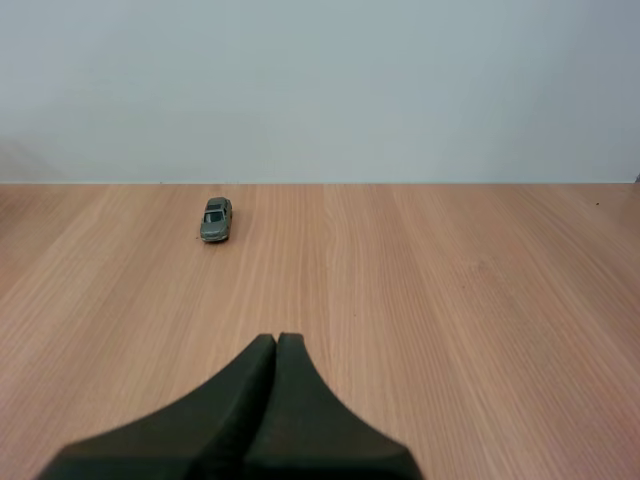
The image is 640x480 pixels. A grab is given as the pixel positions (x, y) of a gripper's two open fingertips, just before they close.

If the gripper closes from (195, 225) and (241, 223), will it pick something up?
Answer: Yes

